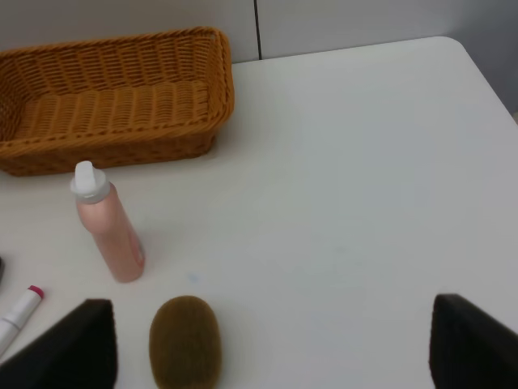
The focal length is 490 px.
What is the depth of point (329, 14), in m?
0.622
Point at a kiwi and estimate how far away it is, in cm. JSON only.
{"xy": [184, 340], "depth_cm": 36.6}
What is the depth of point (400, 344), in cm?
38.5
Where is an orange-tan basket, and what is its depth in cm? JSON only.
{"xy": [106, 147], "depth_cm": 49.3}
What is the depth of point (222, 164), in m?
0.535
